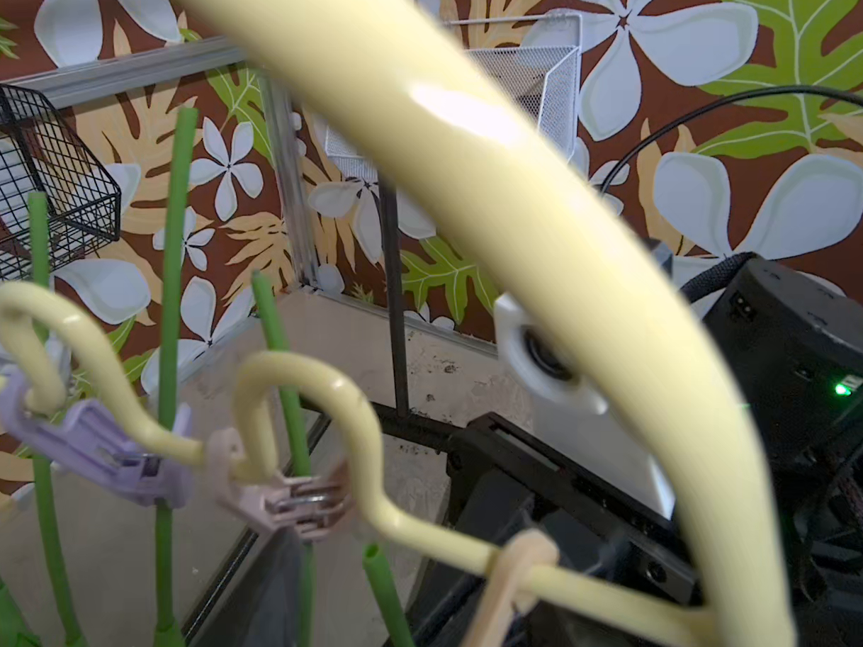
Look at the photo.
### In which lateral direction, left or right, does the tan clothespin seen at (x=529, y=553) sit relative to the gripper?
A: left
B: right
B

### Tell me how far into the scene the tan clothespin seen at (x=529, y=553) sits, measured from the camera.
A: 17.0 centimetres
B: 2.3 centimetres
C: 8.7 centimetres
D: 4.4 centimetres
C

